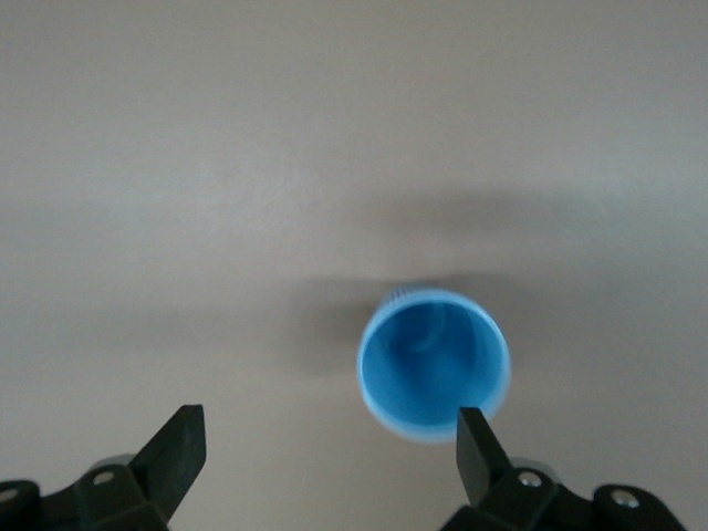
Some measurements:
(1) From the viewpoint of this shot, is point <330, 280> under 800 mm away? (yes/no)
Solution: yes
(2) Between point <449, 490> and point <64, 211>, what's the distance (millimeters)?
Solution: They're about 376 mm apart.
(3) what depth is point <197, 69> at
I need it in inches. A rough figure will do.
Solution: Roughly 12 in.
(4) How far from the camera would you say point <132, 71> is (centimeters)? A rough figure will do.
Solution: I'd say 31 cm.
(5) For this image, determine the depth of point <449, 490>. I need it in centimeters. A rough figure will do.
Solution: That's 35 cm.
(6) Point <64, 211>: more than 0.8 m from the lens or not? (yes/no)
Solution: no
